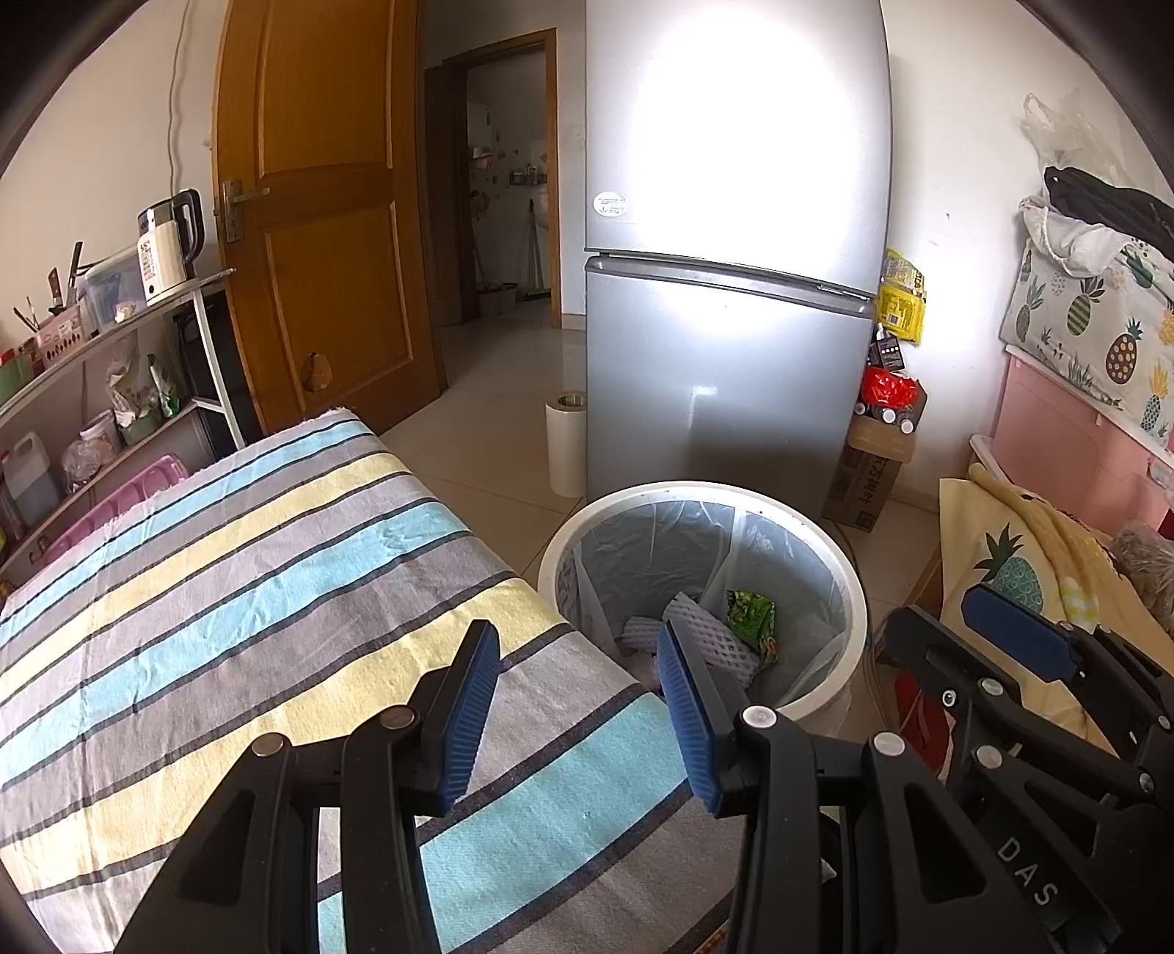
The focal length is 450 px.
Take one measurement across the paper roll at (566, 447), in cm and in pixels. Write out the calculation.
Actual size ≈ 26.8 cm
Endpoints: (566, 392), (566, 496)
Size in pixels = 496 - 392 = 104 px
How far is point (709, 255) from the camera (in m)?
0.586
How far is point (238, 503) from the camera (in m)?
0.325
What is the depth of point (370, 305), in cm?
127.7
